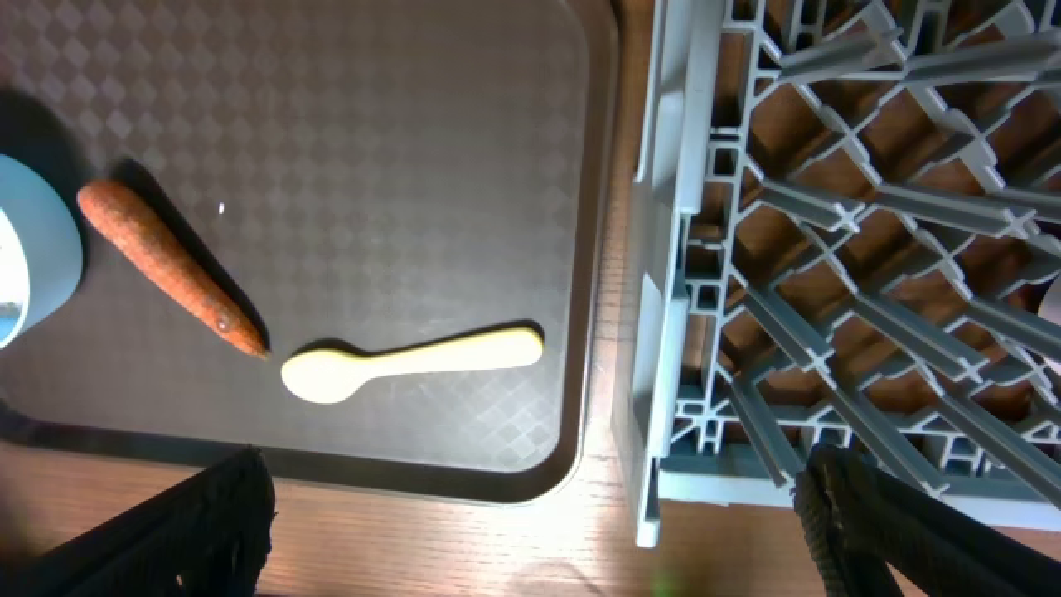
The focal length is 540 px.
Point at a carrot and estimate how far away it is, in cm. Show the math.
Location: (116, 209)
Edge pixels: (159, 287), (190, 257)
Size in the image = √((190 − 159)² + (287 − 257)²) = 43 px
True size ≈ 2.3 cm
Distance = focal length × true size / size in the image = 540 × 2.3 / 43 = 28.9 cm
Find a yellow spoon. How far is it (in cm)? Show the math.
Location: (325, 373)
Edge pixels: (284, 381), (542, 345)
Size in the image = √((542 − 284)² + (381 − 345)²) = 260 px
True size ≈ 15.9 cm
Distance = focal length × true size / size in the image = 540 × 15.9 / 260 = 33.0 cm
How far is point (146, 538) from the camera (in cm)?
6.8
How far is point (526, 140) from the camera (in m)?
0.27
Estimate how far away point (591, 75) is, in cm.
25.9
